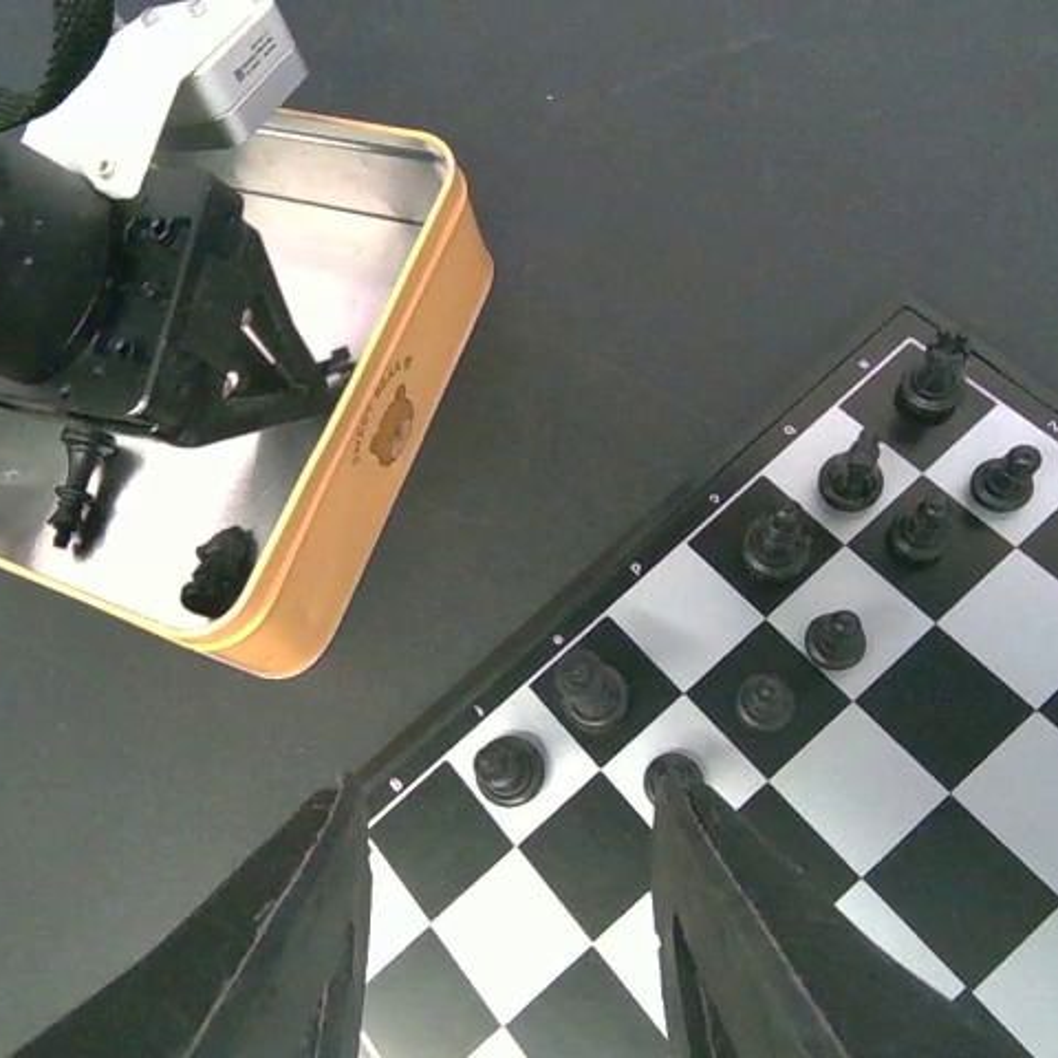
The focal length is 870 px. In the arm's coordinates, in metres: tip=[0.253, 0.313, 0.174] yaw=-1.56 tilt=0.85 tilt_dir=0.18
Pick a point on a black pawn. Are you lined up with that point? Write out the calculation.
Black pawn: pixel (1001, 486)
Going straight down, the gripper lands at: (615, 860)
Offset right in the image ~ 0.111 m
Offset up in the image ~ 0.095 m
Image right, in the arm's axes = (cos(yaw), sin(yaw)) = (cos(-1.56), sin(-1.56)) = (0.011, -1.000)
Image up, in the arm's axes = (-sin(yaw), cos(yaw)) = (1.000, 0.011)
Move = offset right * image right + offset up * image up = 0.111 * (0.011, -1.000) + 0.095 * (1.000, 0.011) = (0.096, -0.110) m
Target = tip + move = (0.253, 0.313) + (0.096, -0.110) = (0.349, 0.203) m
Distance to move = sqrt(0.096**2 + (-0.110)**2) = 0.146 m
Lined up (within 0.02 m)? 0.146 >= 0.02, so no
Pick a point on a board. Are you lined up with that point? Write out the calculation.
Board: pixel (981, 787)
Going straight down, the gripper lands at: (615, 860)
Offset right in the image ~ 0.093 m
Offset up in the image ~ 0.017 m
Image right, in the arm's axes = (cos(yaw), sin(yaw)) = (cos(-1.56), sin(-1.56)) = (0.011, -1.000)
Image up, in the arm's axes = (-sin(yaw), cos(yaw)) = (1.000, 0.011)
Move = offset right * image right + offset up * image up = 0.093 * (0.011, -1.000) + 0.017 * (1.000, 0.011) = (0.018, -0.093) m
Target = tip + move = (0.253, 0.313) + (0.018, -0.093) = (0.271, 0.220) m
Distance to move = sqrt(0.018**2 + (-0.093)**2) = 0.095 m
Lined up (within 0.02 m)? 0.095 >= 0.02, so no
